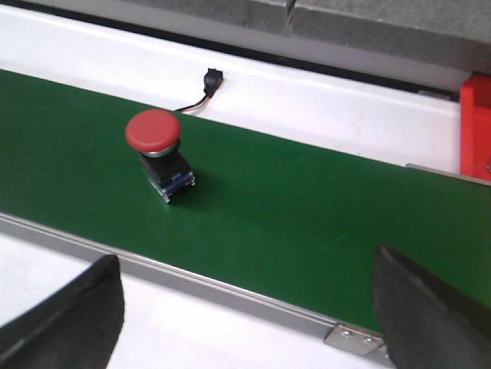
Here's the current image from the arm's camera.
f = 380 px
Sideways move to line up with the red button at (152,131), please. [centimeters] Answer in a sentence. The left/right gap between the gripper fingers and the red button at (152,131) measures 6.4 cm to the left.
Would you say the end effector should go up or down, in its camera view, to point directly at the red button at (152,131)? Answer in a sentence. To aim directly at the red button at (152,131), the end effector must shift, in its own camera frame, up.
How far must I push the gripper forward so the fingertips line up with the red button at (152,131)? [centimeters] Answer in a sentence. Looking down the gripper's axis, the fingertips are behind the red button at (152,131) by 14.6 cm.
